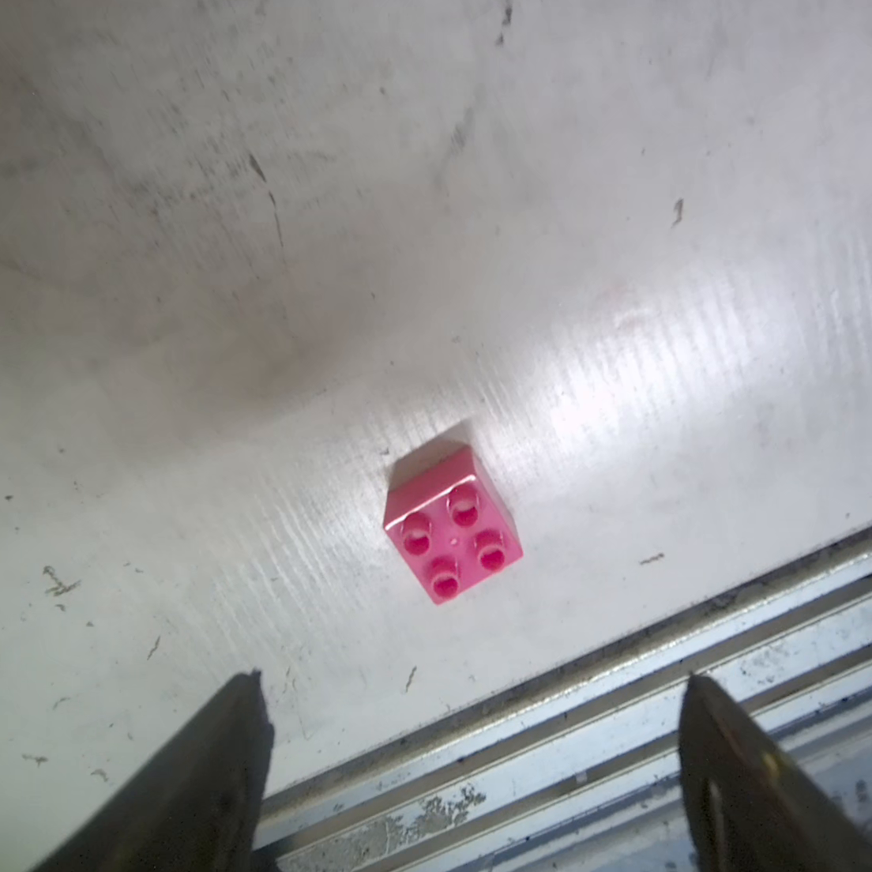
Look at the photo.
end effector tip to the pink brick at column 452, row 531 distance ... 63 mm
